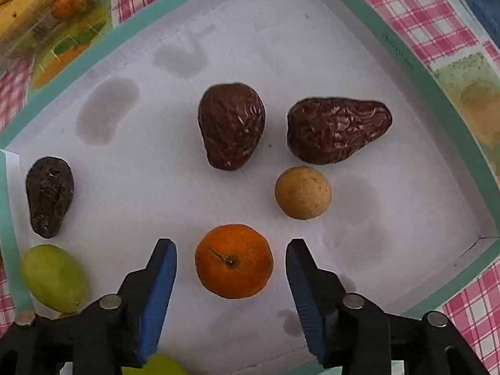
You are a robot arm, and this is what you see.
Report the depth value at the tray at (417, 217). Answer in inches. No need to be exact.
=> Roughly 5 inches.
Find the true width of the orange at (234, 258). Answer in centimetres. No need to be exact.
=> Roughly 4 centimetres.
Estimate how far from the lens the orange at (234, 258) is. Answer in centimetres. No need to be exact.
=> Roughly 12 centimetres.
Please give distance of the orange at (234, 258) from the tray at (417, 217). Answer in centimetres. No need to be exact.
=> Roughly 10 centimetres.
